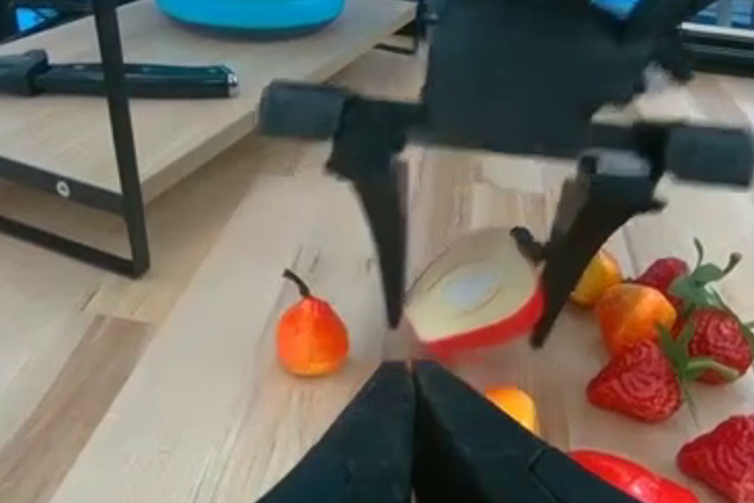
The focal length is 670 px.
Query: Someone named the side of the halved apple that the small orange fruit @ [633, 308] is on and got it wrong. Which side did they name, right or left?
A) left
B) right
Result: A)
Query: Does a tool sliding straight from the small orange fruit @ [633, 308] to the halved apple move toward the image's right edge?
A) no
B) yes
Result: A)
